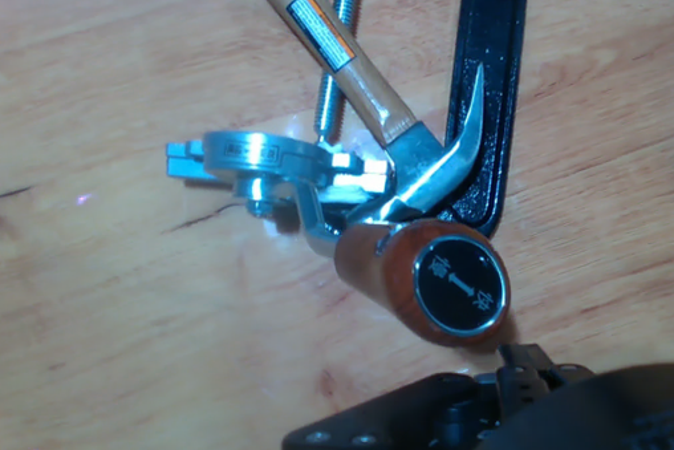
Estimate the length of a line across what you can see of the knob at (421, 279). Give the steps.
Actual size ≈ 3.8 cm
Endpoints: (396, 315), (462, 224)
Apparent size = √((462 − 396)² + (315 − 224)²) = 112 px
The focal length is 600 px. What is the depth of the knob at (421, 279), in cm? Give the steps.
Distance from the camera = focal length × actual size ÷ apparent size = 600 × 3.8 ÷ 112 = 20.4 cm
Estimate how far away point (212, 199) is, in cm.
43.0
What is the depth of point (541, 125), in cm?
42.8
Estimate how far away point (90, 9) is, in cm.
44.3
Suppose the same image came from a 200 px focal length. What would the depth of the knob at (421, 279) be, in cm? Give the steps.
Distance from the camera = focal length × actual size ÷ apparent size = 200 × 3.8 ÷ 112 = 6.8 cm
